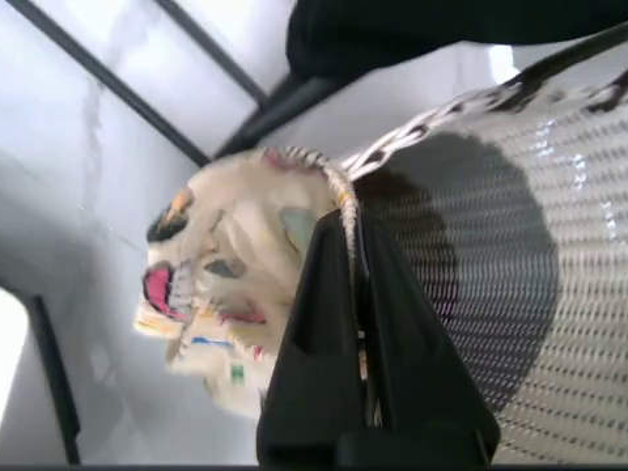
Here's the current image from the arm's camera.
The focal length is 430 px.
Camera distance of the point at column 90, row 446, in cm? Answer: 54.2 cm.
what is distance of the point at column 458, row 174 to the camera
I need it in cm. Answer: 55.7 cm.
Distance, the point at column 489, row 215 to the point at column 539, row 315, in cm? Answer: 14.9 cm.
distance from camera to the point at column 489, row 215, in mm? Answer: 588 mm.
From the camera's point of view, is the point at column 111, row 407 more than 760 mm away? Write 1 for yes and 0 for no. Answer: 0
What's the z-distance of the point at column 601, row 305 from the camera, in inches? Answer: 20.5 in.
